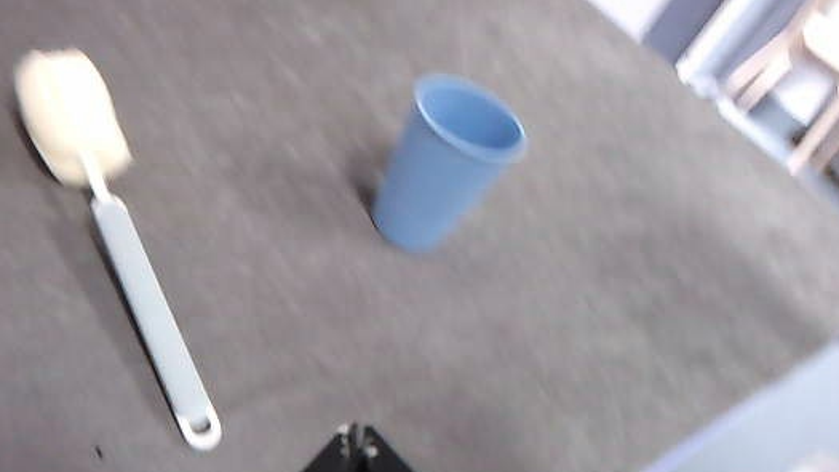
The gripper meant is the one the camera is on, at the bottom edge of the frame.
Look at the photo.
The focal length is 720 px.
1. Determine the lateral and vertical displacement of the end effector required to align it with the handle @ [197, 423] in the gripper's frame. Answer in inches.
3.3 in to the left, 4.6 in down
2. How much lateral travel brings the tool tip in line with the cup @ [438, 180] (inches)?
2.1 in to the right
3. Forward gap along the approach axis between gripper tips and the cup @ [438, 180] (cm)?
about 35.7 cm
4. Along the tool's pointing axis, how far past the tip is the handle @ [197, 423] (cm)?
about 21.7 cm
